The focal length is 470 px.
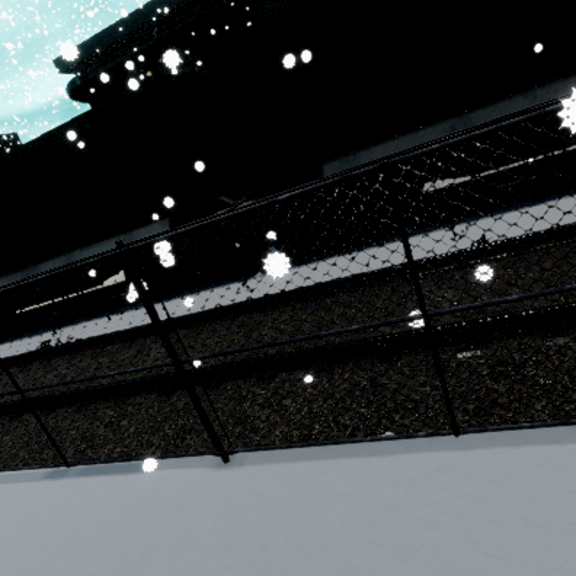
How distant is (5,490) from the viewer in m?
5.20

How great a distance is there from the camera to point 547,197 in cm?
759

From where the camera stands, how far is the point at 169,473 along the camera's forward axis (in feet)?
14.4

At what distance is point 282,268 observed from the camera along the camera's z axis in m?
2.86

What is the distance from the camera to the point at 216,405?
5103mm

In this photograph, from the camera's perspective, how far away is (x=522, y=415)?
3.48m

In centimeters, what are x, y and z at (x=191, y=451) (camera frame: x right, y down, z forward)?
(-98, 167, 458)

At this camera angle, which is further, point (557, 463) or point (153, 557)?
point (153, 557)

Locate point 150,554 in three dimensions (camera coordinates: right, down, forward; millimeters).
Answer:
(-1078, 2097, 3473)

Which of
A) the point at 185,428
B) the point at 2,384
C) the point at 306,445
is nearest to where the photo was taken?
the point at 306,445

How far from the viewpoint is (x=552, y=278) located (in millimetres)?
5146

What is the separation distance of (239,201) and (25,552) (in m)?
7.36

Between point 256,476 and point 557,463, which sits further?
point 256,476

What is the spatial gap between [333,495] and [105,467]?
8.99ft

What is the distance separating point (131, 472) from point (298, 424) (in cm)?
186

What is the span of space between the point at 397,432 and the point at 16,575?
352 cm

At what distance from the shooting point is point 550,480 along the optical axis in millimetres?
3010

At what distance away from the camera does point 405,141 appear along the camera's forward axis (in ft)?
25.3

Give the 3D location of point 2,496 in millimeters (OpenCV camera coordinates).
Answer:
(-3274, 2401, 5088)

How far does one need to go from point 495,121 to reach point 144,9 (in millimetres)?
23672

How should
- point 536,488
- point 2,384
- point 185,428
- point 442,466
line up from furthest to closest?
1. point 2,384
2. point 185,428
3. point 442,466
4. point 536,488

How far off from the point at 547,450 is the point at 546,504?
15.1 inches

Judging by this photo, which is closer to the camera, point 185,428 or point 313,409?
point 313,409
